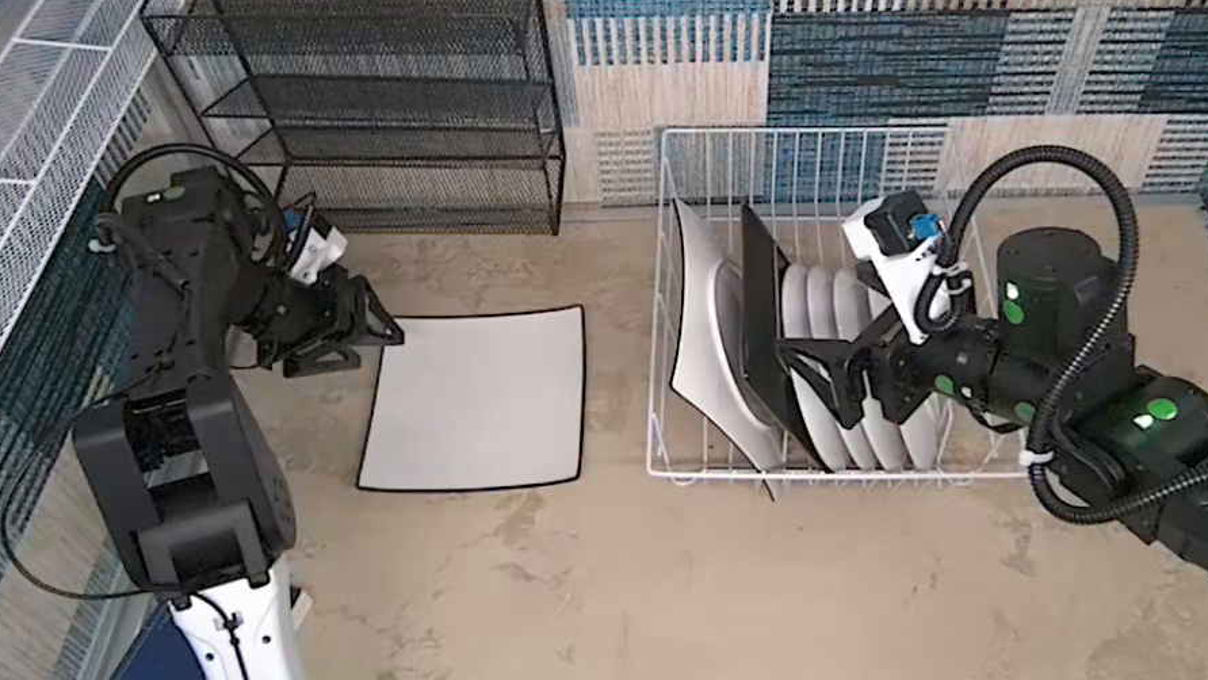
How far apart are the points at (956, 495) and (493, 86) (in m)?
0.651
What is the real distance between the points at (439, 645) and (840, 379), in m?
0.472
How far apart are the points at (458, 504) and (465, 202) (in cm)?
41.6
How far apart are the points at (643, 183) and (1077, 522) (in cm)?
79.0
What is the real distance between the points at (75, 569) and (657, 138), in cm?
72.3
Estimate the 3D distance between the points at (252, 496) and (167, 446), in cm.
6.9
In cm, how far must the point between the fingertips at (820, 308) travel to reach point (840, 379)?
10.4
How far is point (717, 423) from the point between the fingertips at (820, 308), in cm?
15.3
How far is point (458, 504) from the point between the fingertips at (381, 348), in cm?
16.7
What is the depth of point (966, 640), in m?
0.898
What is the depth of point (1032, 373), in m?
0.615
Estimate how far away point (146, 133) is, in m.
1.073
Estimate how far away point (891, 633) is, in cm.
90.2
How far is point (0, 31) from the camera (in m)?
0.829
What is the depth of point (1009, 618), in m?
0.914
